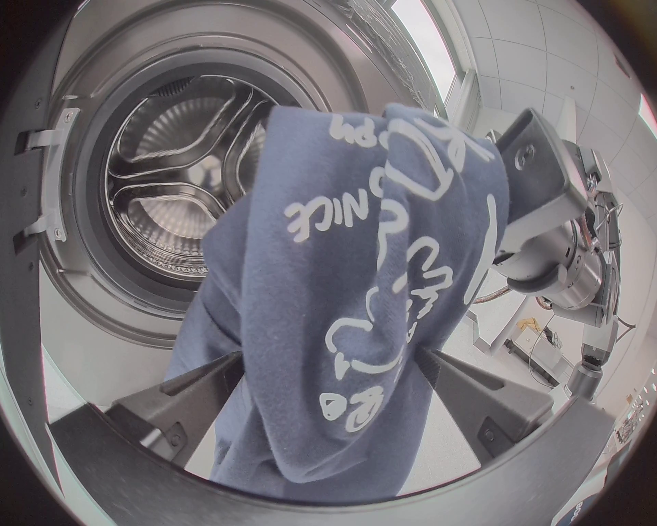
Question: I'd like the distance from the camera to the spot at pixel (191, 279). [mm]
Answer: 242 mm.

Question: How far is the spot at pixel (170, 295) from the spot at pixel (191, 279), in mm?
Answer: Looks like 57 mm.

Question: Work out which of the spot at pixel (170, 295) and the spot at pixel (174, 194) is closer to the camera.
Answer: The spot at pixel (170, 295), it seems.

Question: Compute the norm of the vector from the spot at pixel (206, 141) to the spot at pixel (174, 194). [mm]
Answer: About 146 mm, straight-line.

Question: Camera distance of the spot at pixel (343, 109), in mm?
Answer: Around 187 mm.

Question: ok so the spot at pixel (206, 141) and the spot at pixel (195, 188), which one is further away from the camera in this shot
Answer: It would be the spot at pixel (195, 188).

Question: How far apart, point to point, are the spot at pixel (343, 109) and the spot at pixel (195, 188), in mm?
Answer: About 373 mm.

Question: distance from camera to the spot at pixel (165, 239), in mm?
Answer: Around 345 mm.

